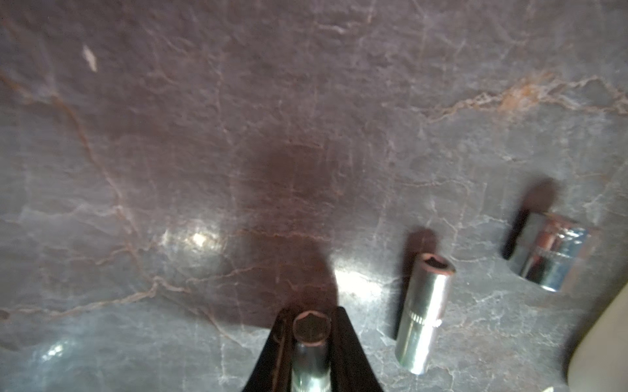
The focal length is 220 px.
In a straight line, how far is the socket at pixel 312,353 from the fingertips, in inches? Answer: 0.6 in
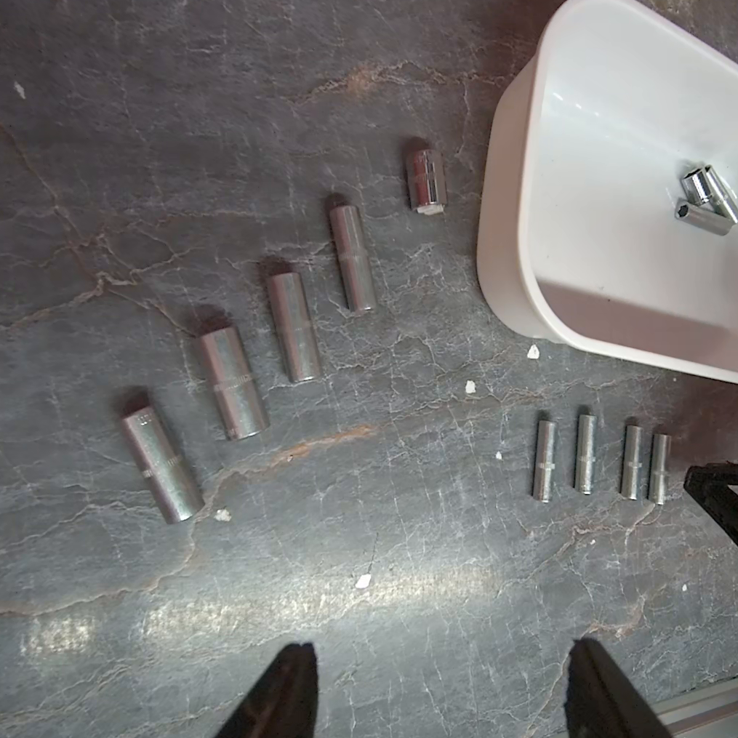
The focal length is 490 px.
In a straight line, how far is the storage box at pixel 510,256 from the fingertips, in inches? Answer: 7.0 in
